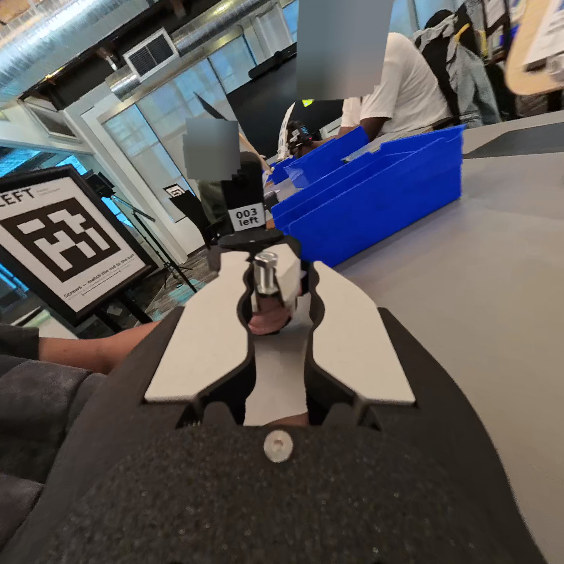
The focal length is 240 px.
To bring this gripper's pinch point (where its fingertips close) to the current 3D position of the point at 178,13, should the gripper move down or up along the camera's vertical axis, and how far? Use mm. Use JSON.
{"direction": "up", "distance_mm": 3715}

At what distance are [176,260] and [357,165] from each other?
4.960 metres

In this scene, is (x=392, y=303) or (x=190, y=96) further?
(x=190, y=96)

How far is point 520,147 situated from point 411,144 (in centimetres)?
18.9

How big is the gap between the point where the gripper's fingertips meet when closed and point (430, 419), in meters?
0.103

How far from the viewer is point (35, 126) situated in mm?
3135

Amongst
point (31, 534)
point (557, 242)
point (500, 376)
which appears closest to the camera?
point (31, 534)

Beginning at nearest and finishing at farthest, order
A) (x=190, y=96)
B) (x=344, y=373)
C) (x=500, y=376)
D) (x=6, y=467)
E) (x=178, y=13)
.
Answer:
(x=344, y=373)
(x=500, y=376)
(x=6, y=467)
(x=178, y=13)
(x=190, y=96)

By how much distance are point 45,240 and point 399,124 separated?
1.401 meters

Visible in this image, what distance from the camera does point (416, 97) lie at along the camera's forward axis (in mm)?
1096

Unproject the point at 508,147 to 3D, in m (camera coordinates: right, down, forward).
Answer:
(0.426, -0.253, 0.445)

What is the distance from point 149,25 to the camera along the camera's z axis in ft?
10.783

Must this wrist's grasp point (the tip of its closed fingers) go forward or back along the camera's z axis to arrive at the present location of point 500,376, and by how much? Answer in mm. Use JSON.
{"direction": "forward", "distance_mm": 21}

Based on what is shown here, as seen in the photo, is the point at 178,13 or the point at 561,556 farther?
the point at 178,13

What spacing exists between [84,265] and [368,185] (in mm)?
627

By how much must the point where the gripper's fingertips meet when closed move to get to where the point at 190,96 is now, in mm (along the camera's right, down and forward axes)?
(-1608, -3261, 4029)

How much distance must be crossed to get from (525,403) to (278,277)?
17.5 cm

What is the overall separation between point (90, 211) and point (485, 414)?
0.783 meters

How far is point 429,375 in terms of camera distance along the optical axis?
68 mm

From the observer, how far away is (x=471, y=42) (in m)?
0.980

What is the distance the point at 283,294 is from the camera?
16.3 centimetres

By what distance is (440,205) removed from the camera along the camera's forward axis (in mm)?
380

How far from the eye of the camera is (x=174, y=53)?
10.797 ft

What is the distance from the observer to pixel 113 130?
4181 millimetres

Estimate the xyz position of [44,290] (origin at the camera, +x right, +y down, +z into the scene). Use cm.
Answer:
(-48.8, 1.7, 48.6)

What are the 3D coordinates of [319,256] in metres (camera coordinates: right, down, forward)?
(0.060, -0.041, 0.377)

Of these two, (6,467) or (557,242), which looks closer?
(6,467)
